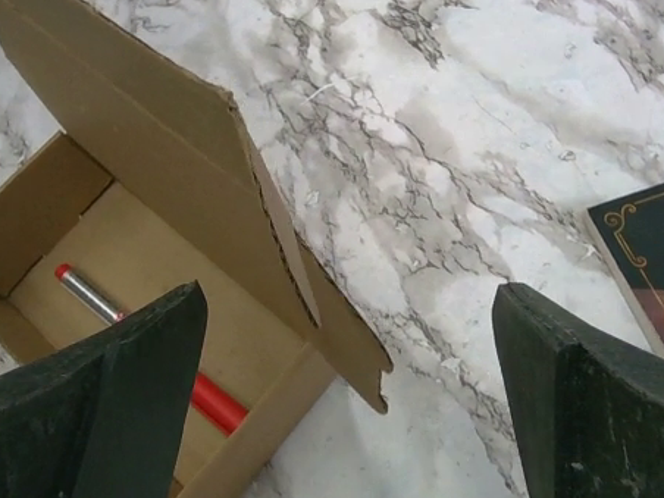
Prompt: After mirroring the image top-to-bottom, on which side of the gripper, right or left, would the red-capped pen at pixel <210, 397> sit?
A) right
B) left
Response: B

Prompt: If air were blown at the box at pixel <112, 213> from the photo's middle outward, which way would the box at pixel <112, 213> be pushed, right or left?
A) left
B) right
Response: A

